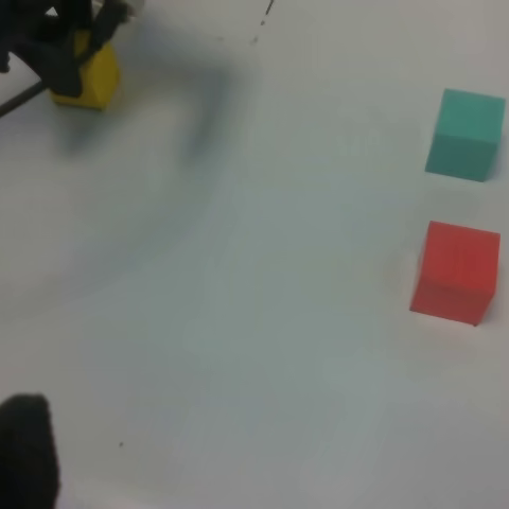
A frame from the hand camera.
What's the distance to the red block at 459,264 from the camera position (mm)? approx. 352 mm
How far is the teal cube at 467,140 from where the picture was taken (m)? approx. 0.406 m
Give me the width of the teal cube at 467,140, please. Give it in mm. approx. 40 mm
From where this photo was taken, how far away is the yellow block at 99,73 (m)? approx. 0.457 m
